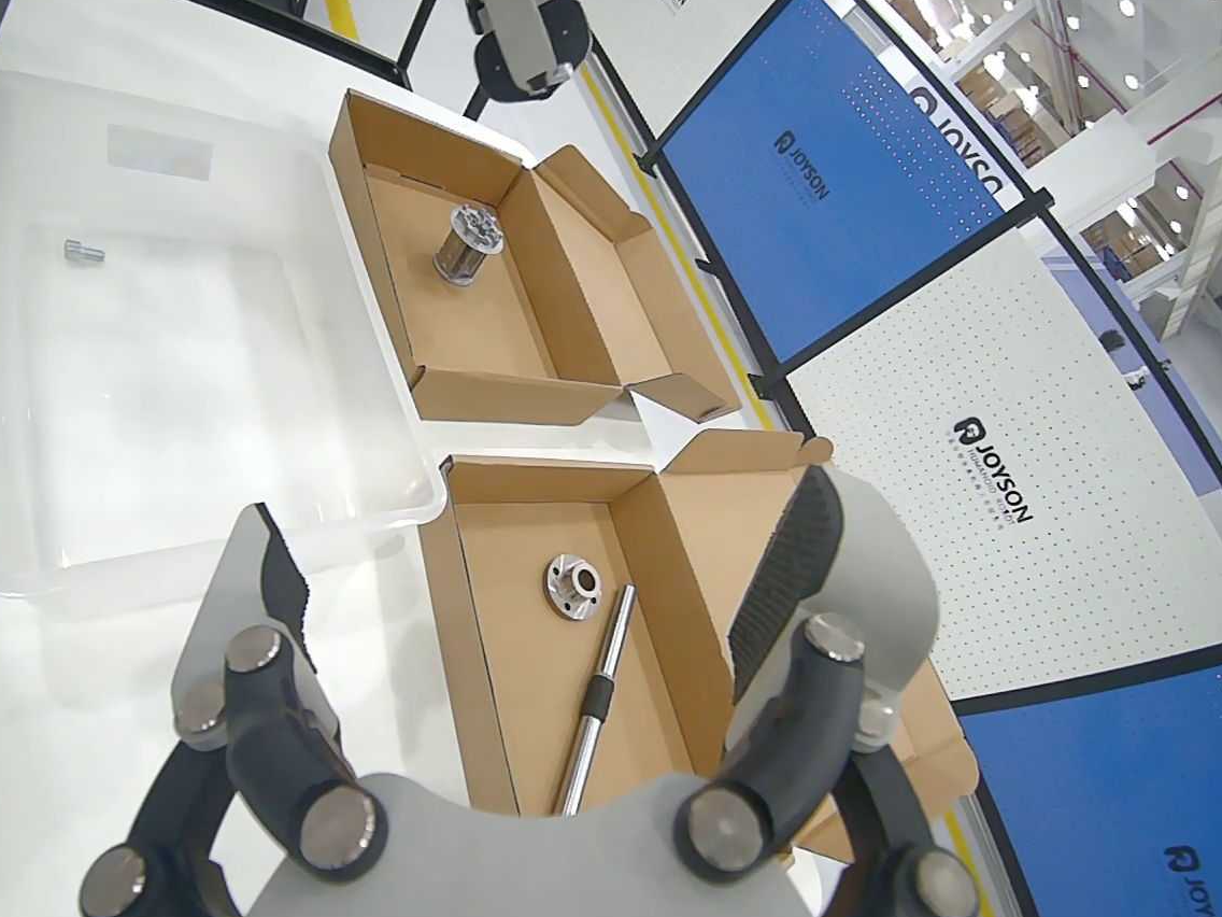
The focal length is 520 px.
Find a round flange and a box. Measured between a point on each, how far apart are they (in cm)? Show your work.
Round flange: at (572, 582), depth ≈ 41.5 cm
Box: at (582, 310), depth ≈ 53.8 cm
Gap in the image plane ≈ 24.8 cm
Depth gap = 53.8 - 41.5 = 12.3 cm
Total distance = √(gap in the image plane² + depth gap²) = √(24.8² + 12.3²) = 27.7 cm
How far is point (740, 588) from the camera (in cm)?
43.1
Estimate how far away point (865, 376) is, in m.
2.029
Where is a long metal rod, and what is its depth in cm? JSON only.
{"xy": [600, 686], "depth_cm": 37.6}
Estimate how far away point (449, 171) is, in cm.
59.5
